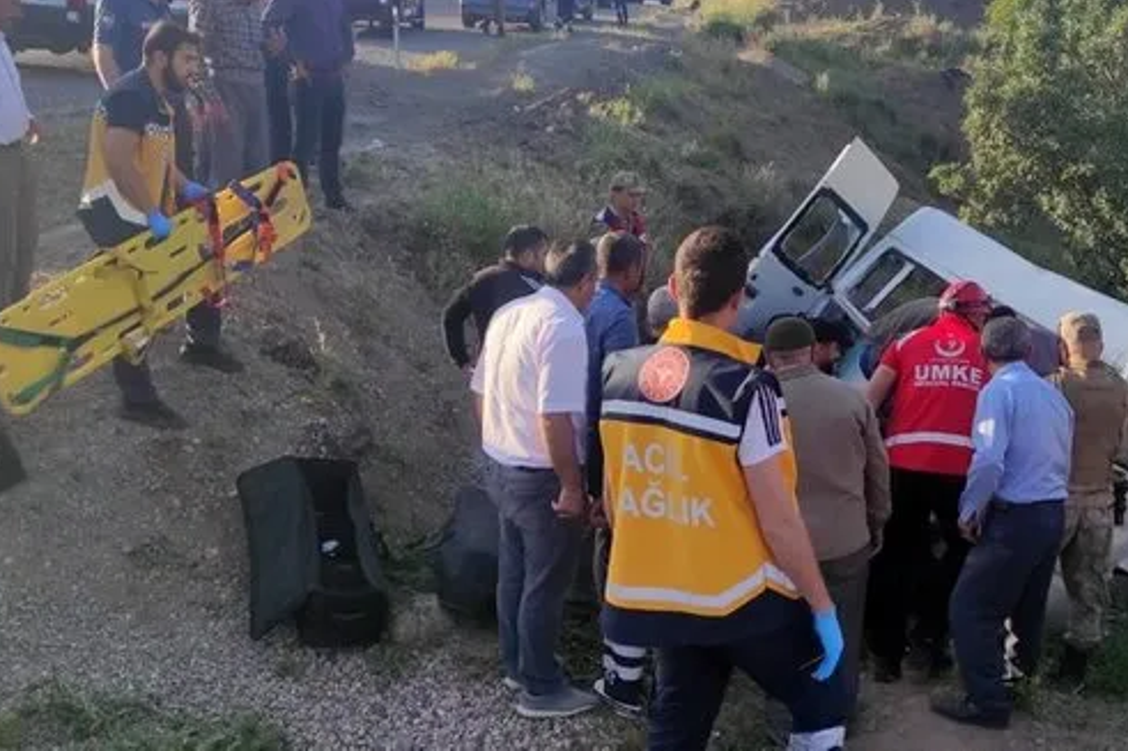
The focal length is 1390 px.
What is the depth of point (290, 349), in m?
7.641
